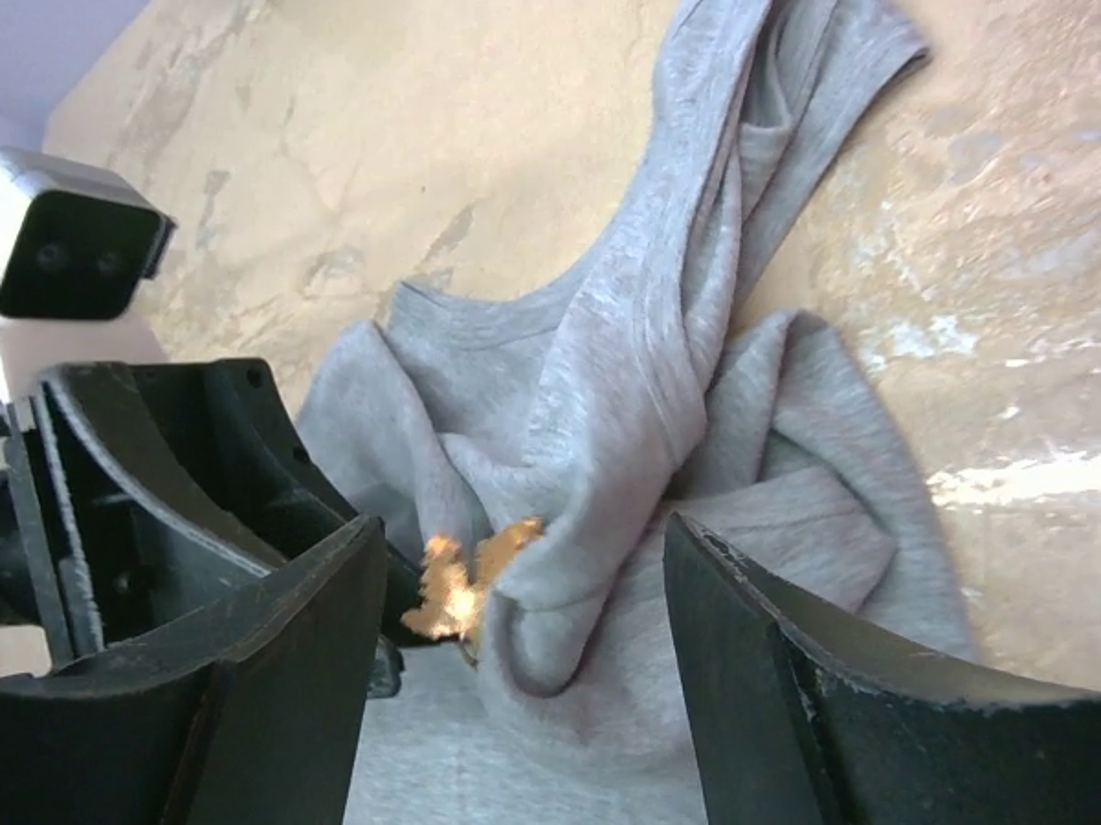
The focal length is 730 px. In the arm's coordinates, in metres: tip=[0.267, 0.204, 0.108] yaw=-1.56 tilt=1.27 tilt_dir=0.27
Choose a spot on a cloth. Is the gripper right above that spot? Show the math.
Cloth: pixel (593, 404)
Going straight down, the gripper lands at: (720, 575)
Error right in the picture ~ -0.007 m
Error up in the picture ~ 0.040 m
Picture right, in the arm's axes = (cos(yaw), sin(yaw)) = (cos(-1.56), sin(-1.56)) = (0.011, -1.000)
Picture up, in the arm's axes = (-sin(yaw), cos(yaw)) = (1.000, 0.011)
Move = error right * picture right + error up * picture up = -0.007 * (0.011, -1.000) + 0.040 * (1.000, 0.011) = (0.040, 0.007) m
Target = tip + move = (0.267, 0.204) + (0.040, 0.007) = (0.307, 0.211) m
Length of the move = sqrt(0.040**2 + 0.007**2) = 0.041 m
Lined up (within 0.02 m)? 0.041 >= 0.02, so no
